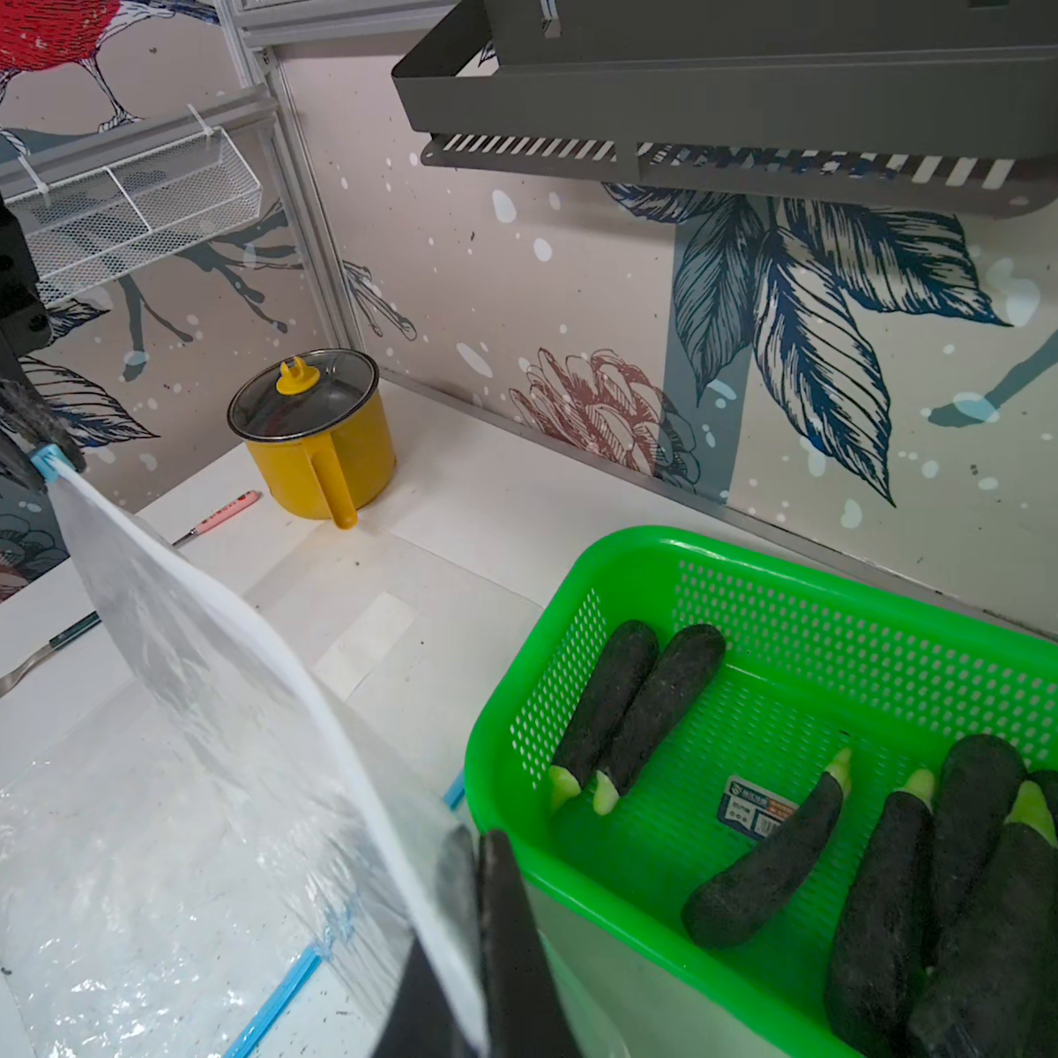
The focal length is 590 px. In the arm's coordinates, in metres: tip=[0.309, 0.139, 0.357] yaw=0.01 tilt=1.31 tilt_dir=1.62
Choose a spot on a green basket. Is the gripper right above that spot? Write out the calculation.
Green basket: at (877, 674)
Going straight down, the gripper lands: below the image
Gap right in the image ≈ 0.242 m
Gap up in the image ≈ 0.212 m
Image right, in the arm's axes = (cos(yaw), sin(yaw)) = (cos(0.01), sin(0.01)) = (1.000, 0.010)
Image up, in the arm's axes = (-sin(yaw), cos(yaw)) = (-0.010, 1.000)
Move = gap right · image right + gap up · image up = 0.242 · (1.000, 0.010) + 0.212 · (-0.010, 1.000) = (0.240, 0.214) m
Goal = tip + move = (0.309, 0.139) + (0.240, 0.214) = (0.549, 0.353) m
Distance to move = √(0.240² + 0.214²) = 0.322 m
Lined up (within 0.02 m)? 0.322 ≥ 0.02, so no
